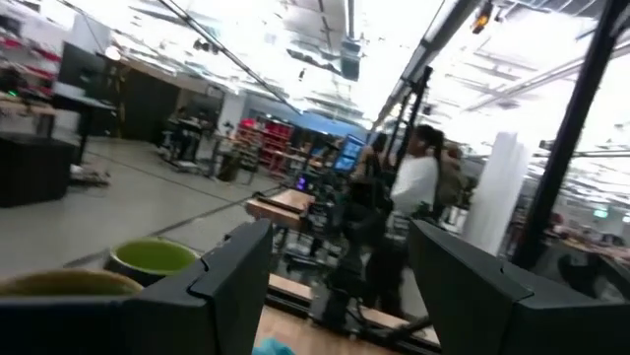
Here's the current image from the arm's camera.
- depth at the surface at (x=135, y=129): 19.3 feet
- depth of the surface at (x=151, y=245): 1.1 feet
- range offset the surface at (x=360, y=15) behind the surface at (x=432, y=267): 12.5 feet
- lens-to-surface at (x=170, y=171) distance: 19.1 feet
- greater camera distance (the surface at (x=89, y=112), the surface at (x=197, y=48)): The surface at (x=197, y=48)
